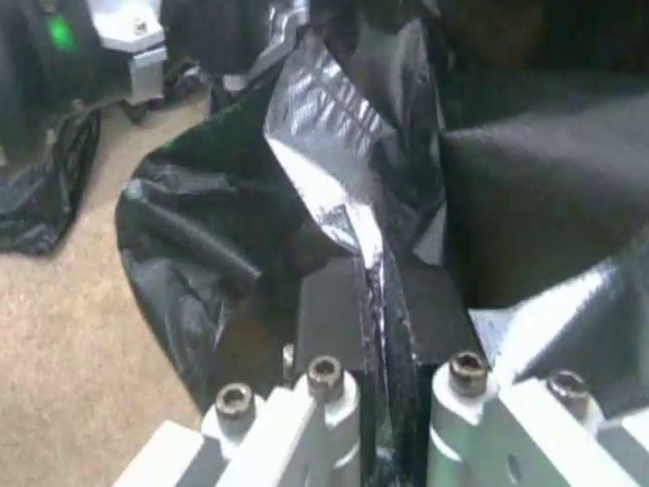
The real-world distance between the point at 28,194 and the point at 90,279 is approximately thirteen centimetres.
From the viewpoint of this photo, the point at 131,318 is sixty-five centimetres away.
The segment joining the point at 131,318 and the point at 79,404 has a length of eleven centimetres.
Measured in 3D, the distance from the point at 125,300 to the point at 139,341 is six centimetres.
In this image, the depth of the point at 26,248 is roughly sixty-seven centimetres.
